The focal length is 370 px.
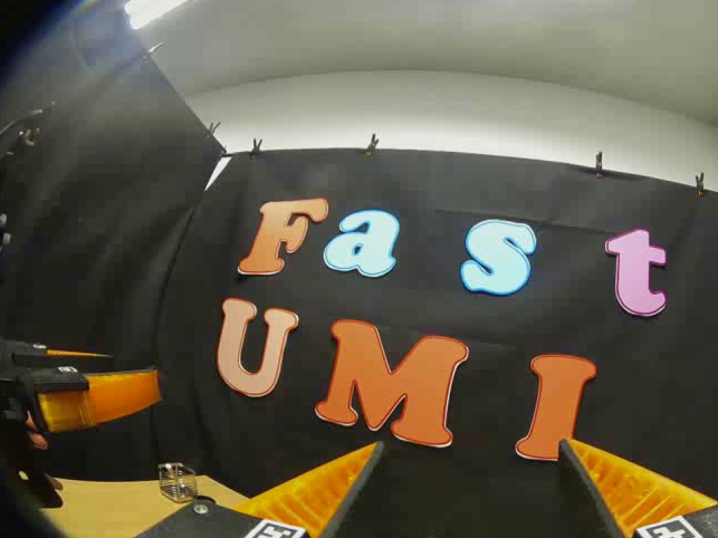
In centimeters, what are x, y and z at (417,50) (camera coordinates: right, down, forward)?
(26.9, -182.9, 216.7)

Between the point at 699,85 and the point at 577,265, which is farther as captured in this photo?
the point at 699,85

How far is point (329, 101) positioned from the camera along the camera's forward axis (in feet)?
7.88

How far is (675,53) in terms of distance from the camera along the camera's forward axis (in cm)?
111.2

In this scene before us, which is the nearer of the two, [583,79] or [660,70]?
[660,70]

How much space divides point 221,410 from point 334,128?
2023mm

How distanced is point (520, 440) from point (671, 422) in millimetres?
372

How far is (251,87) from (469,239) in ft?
9.85

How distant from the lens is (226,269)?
43.06 inches

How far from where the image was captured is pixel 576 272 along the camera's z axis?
2.387ft

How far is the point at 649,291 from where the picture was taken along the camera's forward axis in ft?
2.09

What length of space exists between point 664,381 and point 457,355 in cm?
50.7

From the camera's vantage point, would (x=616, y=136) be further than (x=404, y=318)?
Yes

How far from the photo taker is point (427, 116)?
2.11 meters

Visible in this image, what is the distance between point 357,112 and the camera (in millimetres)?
2278

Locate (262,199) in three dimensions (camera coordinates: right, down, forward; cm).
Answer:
(-33.1, -25.8, 114.5)

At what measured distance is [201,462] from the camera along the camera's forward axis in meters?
0.92

